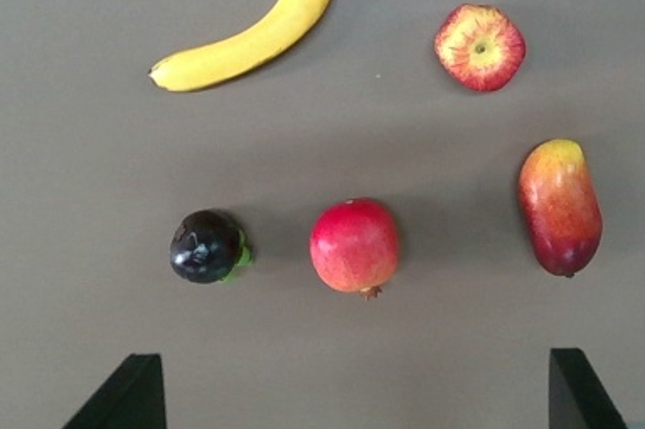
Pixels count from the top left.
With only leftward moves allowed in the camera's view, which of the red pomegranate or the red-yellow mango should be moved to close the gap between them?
the red-yellow mango
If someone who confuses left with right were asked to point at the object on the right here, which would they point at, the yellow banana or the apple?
the yellow banana
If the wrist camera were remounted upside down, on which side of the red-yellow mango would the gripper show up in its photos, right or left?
right
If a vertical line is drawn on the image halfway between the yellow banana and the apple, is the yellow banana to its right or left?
left
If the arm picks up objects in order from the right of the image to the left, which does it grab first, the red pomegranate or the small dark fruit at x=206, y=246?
the red pomegranate
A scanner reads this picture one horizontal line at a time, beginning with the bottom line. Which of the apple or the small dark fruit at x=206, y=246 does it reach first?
the small dark fruit
